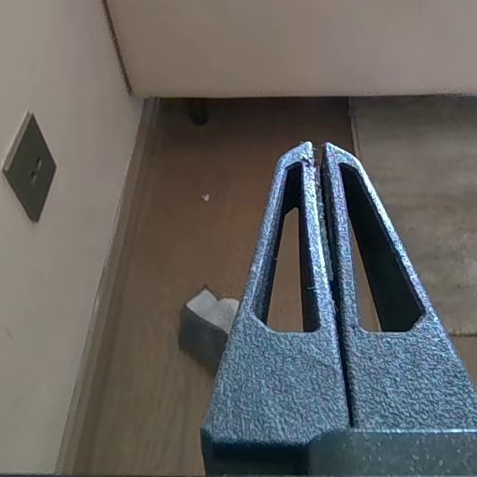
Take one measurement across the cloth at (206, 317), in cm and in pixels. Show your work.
Physical span ≈ 10.0 cm
Endpoints: (192, 358), (215, 296)
Span in pixels = √((215 - 192)² + (358 - 296)²) = 66 px
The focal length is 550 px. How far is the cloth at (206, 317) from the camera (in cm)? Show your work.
Distance = focal length · physical span / span in pixels = 550 · 10.0 / 66 = 83.3 cm
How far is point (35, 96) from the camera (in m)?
0.59
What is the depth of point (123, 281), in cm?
88.1
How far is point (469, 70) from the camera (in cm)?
92.7
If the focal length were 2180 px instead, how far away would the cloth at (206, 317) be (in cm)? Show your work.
Distance = focal length · physical span / span in pixels = 2180 · 10.0 / 66 = 330.3 cm
